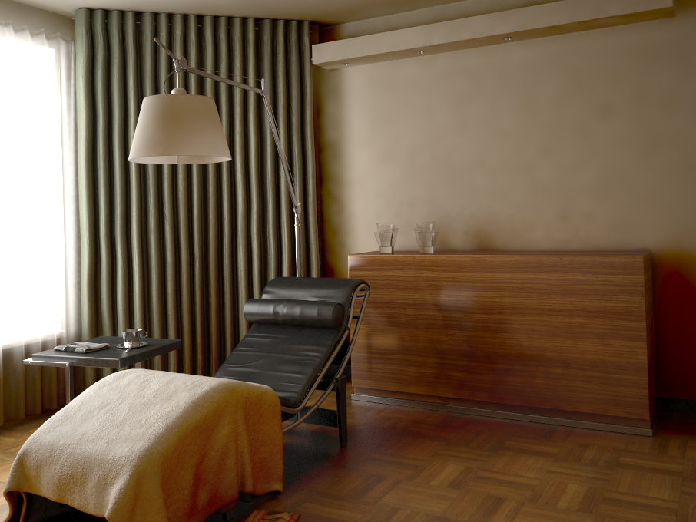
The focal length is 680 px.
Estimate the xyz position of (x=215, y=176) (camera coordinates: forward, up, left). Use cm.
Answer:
(439, 55, 87)

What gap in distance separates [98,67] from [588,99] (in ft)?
9.70

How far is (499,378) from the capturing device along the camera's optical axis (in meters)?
3.81

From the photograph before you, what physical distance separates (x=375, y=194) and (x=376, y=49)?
961 millimetres

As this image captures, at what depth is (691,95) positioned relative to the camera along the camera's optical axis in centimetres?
363

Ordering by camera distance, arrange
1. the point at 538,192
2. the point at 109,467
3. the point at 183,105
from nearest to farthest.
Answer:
the point at 109,467 < the point at 183,105 < the point at 538,192

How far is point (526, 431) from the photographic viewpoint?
361 cm

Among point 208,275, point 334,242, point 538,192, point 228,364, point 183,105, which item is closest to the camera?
point 183,105

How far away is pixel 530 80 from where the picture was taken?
402 centimetres

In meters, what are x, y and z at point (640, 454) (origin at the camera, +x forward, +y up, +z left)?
(3.24, -0.89, -1.35)

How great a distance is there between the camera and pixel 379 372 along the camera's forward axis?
164 inches

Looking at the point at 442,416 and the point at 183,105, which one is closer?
the point at 183,105

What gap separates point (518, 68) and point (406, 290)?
1.51m

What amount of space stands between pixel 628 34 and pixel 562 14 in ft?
1.32

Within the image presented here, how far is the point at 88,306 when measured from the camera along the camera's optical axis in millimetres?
4196

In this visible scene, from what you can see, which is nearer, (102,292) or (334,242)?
(102,292)

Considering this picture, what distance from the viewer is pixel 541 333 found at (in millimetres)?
3680

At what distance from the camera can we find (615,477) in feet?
9.78

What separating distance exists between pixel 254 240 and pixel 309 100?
40.1 inches

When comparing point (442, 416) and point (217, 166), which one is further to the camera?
point (217, 166)

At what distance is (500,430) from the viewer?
11.9ft

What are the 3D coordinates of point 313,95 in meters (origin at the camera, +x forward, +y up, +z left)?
(4.74, 1.17, 0.24)

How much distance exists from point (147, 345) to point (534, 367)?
6.65ft
